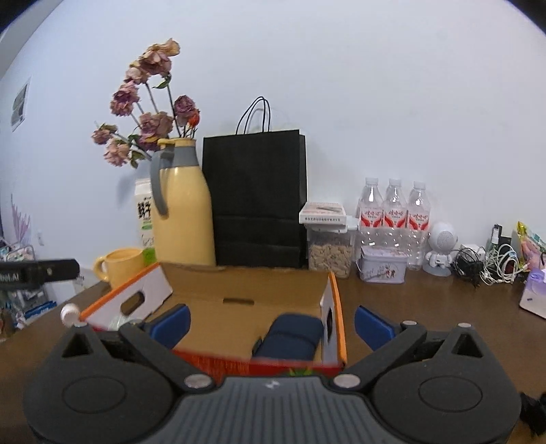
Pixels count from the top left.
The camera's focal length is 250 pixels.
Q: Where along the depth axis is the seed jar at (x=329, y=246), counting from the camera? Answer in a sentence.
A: The range from the camera to the seed jar at (x=329, y=246) is 540 mm.
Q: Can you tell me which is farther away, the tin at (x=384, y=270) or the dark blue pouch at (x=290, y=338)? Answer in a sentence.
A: Comparing how far the tin at (x=384, y=270) and the dark blue pouch at (x=290, y=338) are from the camera, the farther is the tin.
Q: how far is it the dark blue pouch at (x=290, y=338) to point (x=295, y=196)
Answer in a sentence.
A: Going straight from the dark blue pouch at (x=290, y=338) to point (x=295, y=196) covers 325 mm.
